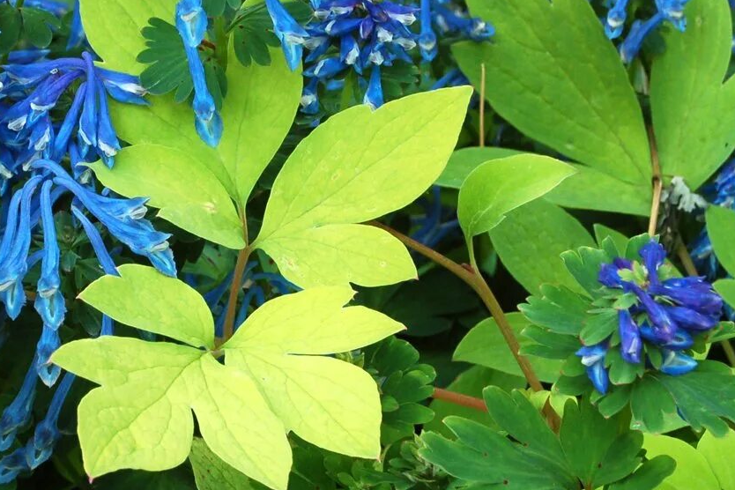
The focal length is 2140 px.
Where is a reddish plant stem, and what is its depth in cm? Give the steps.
Pixel: (480, 294)
Edge pixels: (374, 222), (542, 389)
Apparent span = sqrt((542 - 374)^2 + (389 - 222)^2) = 237 px
Physical span ≈ 4.7 cm
Depth = focal length * physical span / apparent span = 2140 * 4.7 / 237 = 42.4 cm
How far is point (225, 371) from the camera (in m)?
0.388
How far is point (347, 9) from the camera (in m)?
0.458
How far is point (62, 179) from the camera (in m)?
0.422
